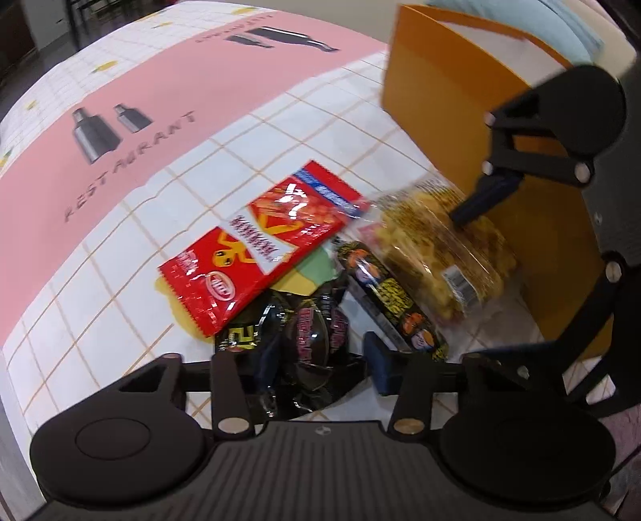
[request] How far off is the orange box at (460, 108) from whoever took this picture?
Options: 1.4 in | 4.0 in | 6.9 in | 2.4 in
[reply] 6.9 in
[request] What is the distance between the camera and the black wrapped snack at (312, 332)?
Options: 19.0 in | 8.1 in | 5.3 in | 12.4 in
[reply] 5.3 in
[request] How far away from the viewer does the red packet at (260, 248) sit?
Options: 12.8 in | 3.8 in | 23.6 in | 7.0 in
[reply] 7.0 in
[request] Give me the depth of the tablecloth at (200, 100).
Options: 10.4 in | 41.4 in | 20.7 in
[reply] 10.4 in
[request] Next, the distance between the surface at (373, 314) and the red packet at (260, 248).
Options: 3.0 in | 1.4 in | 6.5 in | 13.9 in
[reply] 3.0 in
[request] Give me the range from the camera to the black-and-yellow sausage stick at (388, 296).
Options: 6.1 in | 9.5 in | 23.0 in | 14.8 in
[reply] 6.1 in
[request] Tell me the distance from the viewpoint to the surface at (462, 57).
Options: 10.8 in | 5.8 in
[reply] 5.8 in
